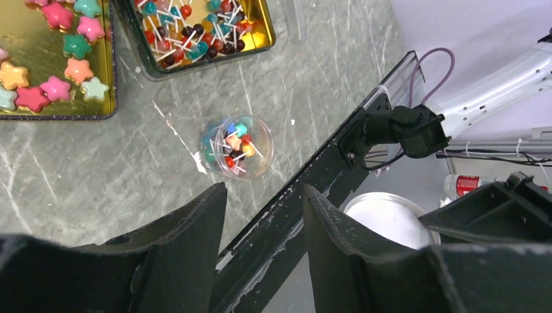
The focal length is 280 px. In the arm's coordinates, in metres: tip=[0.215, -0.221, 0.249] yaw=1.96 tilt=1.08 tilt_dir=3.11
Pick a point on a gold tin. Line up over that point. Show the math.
Gold tin: at (31, 42)
Going straight down, the gripper lands at: (149, 179)
Offset right in the picture ≈ -0.113 m
Offset up in the picture ≈ 0.131 m
Picture right, in the arm's axes = (cos(yaw), sin(yaw)) = (cos(1.96), sin(1.96)) = (-0.379, 0.925)
Picture up, in the arm's axes = (-sin(yaw), cos(yaw)) = (-0.925, -0.379)
Move = offset right × picture right + offset up × picture up = -0.113 × (-0.379, 0.925) + 0.131 × (-0.925, -0.379) = (-0.078, -0.154) m
Target = tip + move = (0.215, -0.221) + (-0.078, -0.154) = (0.137, -0.375) m
Distance to move = √((-0.078)² + (-0.154)²) = 0.173 m
Lined up before the move (within 0.02 m)? 0.173 ≥ 0.02, so no
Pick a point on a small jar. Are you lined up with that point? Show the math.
Small jar: at (236, 138)
Going straight down, the gripper lands at: (149, 179)
Offset right in the picture ≈ 0.105 m
Offset up in the picture ≈ 0.055 m
Picture right, in the arm's axes = (cos(yaw), sin(yaw)) = (cos(1.96), sin(1.96)) = (-0.379, 0.925)
Picture up, in the arm's axes = (-sin(yaw), cos(yaw)) = (-0.925, -0.379)
Move = offset right × picture right + offset up × picture up = 0.105 × (-0.379, 0.925) + 0.055 × (-0.925, -0.379) = (-0.091, 0.076) m
Target = tip + move = (0.215, -0.221) + (-0.091, 0.076) = (0.124, -0.145) m
Distance to move = √((-0.091)² + 0.076²) = 0.119 m
Lined up (within 0.02 m)? 0.119 ≥ 0.02, so no
